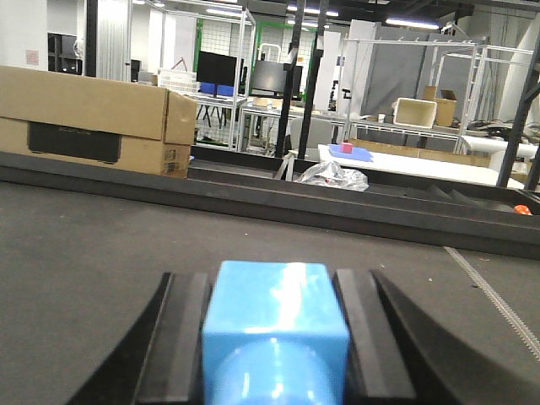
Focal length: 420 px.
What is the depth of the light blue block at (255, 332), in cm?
8.3
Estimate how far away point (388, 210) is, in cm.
101.9
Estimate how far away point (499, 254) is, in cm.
104.1
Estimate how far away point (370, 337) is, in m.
0.086
